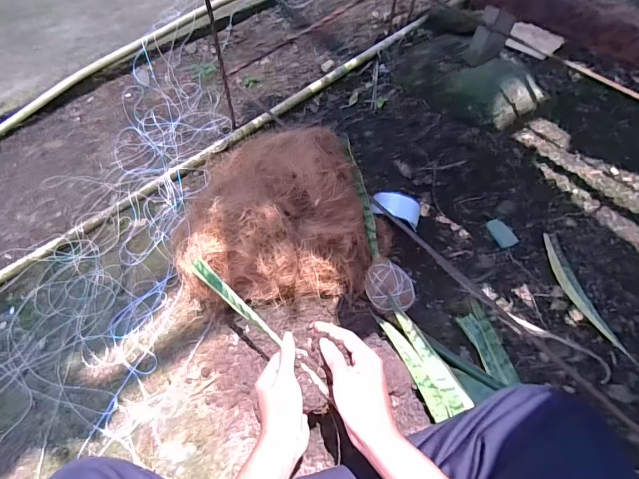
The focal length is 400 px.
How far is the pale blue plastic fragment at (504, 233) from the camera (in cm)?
71.1
